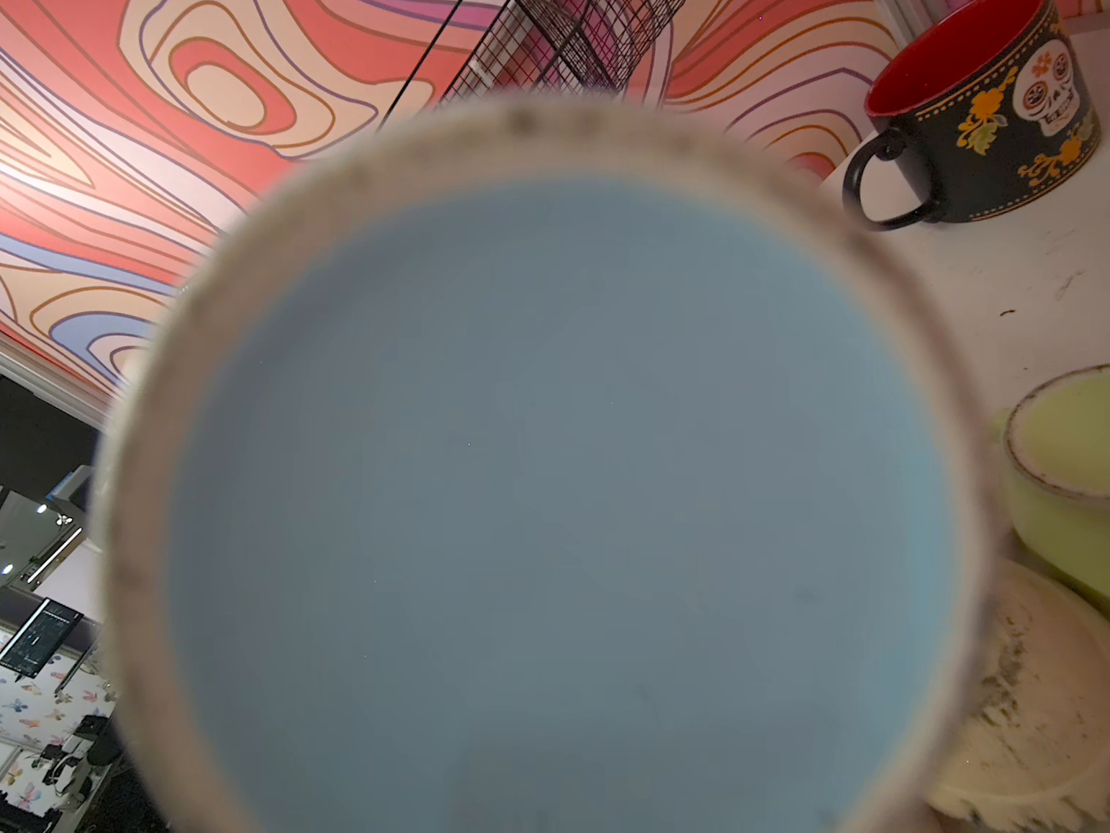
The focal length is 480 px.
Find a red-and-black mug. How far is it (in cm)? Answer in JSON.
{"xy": [980, 105], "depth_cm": 33.0}
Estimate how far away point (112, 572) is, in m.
0.061
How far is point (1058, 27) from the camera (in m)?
0.314
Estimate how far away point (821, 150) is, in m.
0.618
